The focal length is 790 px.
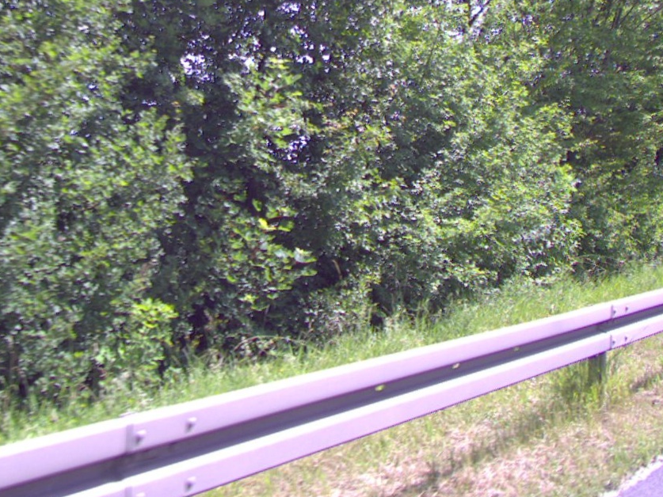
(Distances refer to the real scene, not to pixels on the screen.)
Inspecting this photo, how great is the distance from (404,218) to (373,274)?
151 cm

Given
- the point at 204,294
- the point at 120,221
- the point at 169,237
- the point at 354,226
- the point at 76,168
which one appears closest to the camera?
the point at 76,168

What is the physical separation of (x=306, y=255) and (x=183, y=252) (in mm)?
1129

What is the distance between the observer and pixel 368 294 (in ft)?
33.0

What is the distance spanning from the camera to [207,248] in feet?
23.5

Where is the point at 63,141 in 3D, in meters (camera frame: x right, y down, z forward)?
(-2.21, -0.85, 6.24)

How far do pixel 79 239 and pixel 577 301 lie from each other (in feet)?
19.8

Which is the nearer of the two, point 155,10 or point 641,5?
point 155,10

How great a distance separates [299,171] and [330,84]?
116 cm

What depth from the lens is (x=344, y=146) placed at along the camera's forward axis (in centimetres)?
817

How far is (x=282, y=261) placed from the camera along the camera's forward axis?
8147mm

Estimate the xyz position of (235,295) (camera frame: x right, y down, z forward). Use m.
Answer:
(-0.89, 0.42, 7.37)

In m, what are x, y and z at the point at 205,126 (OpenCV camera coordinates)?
(-1.27, -1.19, 7.89)

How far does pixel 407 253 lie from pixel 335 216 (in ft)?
3.26

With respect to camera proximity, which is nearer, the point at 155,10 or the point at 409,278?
the point at 155,10

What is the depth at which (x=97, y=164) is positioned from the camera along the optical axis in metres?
6.18

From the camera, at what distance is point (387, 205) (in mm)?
8867

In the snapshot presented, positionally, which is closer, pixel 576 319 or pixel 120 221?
pixel 120 221

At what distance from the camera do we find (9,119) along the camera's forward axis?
4.73m

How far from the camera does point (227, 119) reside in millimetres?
7577

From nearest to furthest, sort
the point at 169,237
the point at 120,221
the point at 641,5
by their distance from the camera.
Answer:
the point at 120,221 → the point at 169,237 → the point at 641,5

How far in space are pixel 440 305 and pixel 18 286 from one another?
6120 mm

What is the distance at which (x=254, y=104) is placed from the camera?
697cm
